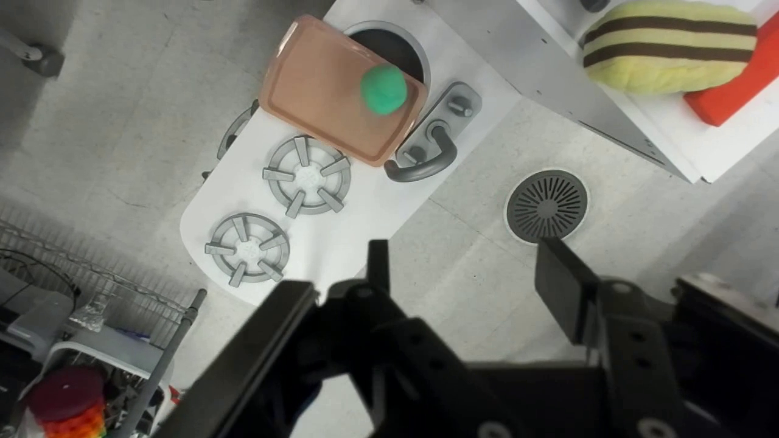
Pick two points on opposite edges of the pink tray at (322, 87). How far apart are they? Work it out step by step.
Physical size ~ 22.6 cm
Edges: (275, 56), (410, 129)
Size in the image = sqrt((410 - 275)**2 + (129 - 56)**2) = 153 px
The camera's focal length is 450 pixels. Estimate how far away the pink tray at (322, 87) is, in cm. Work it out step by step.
Depth = focal length * physical size / size in the image = 450 * 22.6 / 153 = 66.5 cm
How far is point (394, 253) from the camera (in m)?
1.30
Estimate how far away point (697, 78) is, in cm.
26.0
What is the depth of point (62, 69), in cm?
109.5
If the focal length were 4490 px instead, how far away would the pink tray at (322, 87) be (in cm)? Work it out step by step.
Depth = focal length * physical size / size in the image = 4490 * 22.6 / 153 = 663.2 cm
